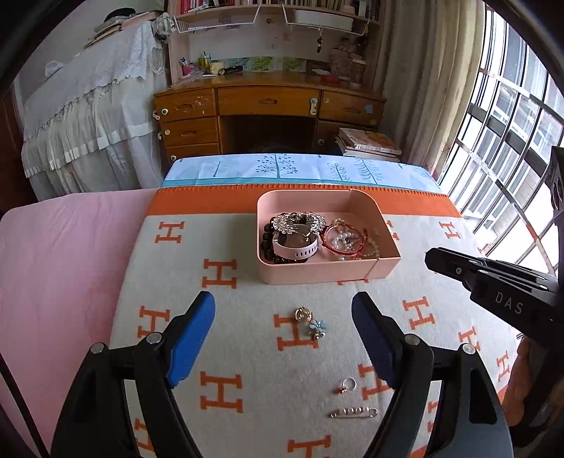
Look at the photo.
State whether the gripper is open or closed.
Open
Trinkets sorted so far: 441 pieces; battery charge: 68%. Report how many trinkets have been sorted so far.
441 pieces
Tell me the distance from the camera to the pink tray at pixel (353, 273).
10.2 inches
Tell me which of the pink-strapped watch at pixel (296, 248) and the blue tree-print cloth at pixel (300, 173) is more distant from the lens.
the blue tree-print cloth
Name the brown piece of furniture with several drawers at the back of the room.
A wooden desk
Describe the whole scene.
A pink box of jewelry sits on a pale bedspread with an orange pattern, and a few small shiny pieces lie on the fabric nearby. A black gripper with blue pads reaches in from the bottom. Behind the bed are a wooden desk and shelves, with a barred window to the right.
